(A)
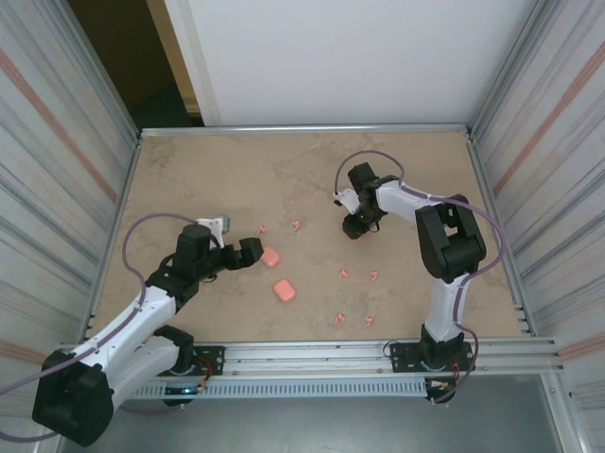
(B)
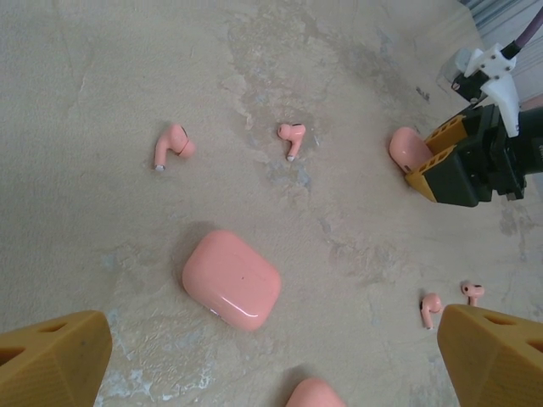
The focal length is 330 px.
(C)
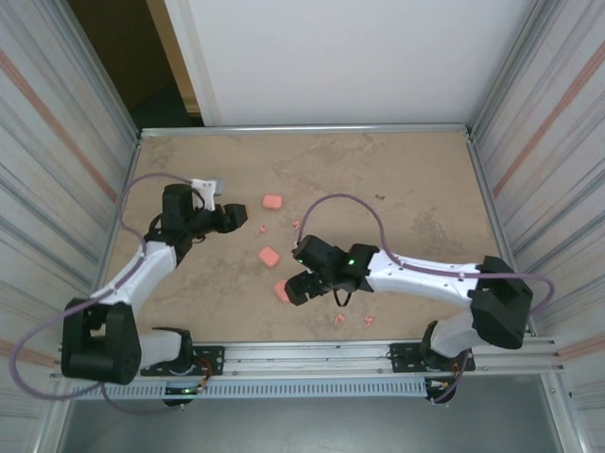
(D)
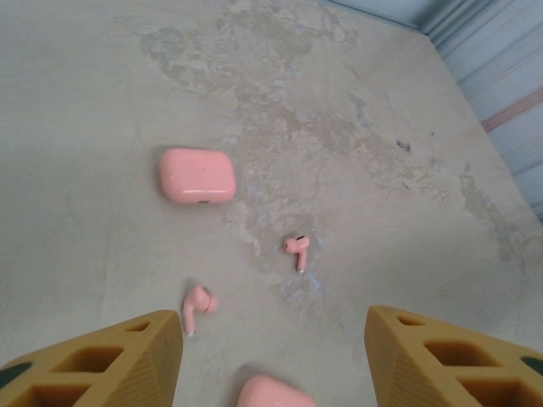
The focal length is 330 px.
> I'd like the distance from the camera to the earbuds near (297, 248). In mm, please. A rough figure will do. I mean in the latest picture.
about 286 mm
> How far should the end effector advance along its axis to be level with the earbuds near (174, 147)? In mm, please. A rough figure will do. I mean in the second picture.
about 131 mm
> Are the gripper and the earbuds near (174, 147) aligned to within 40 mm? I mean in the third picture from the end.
no
